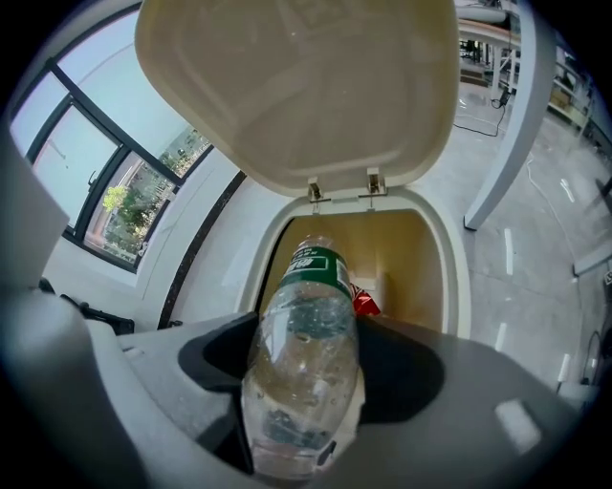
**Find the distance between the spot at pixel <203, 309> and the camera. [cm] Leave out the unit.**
85

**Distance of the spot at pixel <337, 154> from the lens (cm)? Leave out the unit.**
12

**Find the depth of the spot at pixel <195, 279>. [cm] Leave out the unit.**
98

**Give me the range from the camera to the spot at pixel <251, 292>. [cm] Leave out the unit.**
16

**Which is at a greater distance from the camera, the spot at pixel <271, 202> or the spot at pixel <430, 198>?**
spot at pixel <271, 202>

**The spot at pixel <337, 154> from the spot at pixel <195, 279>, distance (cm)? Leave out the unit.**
132

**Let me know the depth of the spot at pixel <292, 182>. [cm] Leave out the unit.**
17

